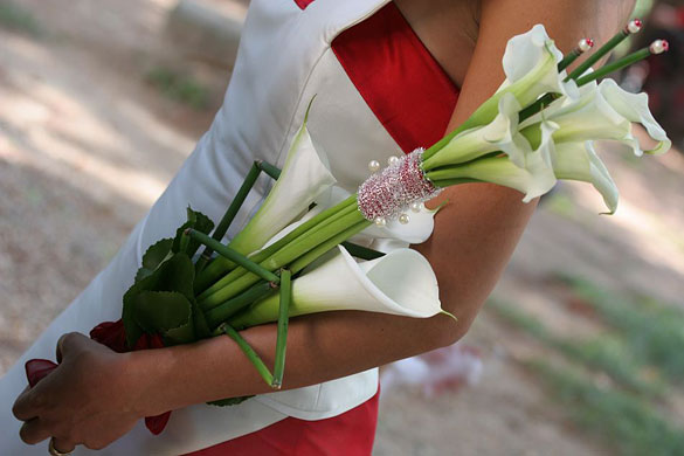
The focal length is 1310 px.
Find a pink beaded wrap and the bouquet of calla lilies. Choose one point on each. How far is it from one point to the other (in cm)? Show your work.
Pink beaded wrap: pixel (395, 188), depth ~ 98.9 cm
Bouquet of calla lilies: pixel (385, 207), depth ~ 99.2 cm
Offset across the image ~ 1.6 cm
Depth offset = 99.2 - 98.9 = 0.3 cm
Distance = sqrt(offset across the image**2 + depth offset**2) = sqrt(1.6**2 + 0.3**2) = 1.6 cm
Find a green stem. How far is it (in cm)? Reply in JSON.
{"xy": [282, 257], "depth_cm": 103.4}
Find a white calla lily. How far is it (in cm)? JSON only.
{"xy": [357, 288], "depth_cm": 97.8}
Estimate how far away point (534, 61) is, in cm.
89.8
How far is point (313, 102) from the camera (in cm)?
111.9
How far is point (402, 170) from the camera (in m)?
0.991
